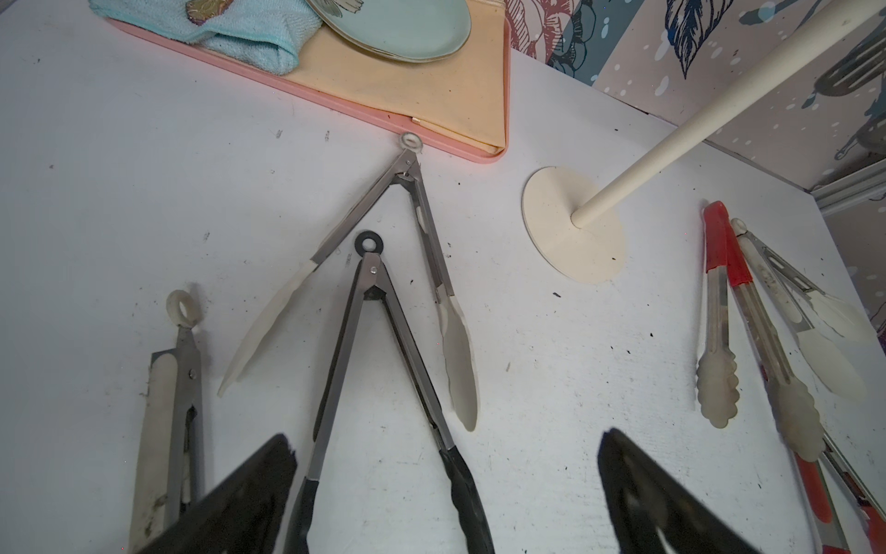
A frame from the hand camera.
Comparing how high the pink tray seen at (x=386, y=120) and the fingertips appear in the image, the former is higher.
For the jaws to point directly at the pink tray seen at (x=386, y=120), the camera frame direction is up.
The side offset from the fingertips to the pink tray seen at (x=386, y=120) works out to 2 in left.
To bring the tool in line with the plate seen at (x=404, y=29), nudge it left.
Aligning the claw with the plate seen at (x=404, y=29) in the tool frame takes 2 in left and 6 in up.
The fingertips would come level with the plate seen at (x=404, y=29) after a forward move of 15 in.
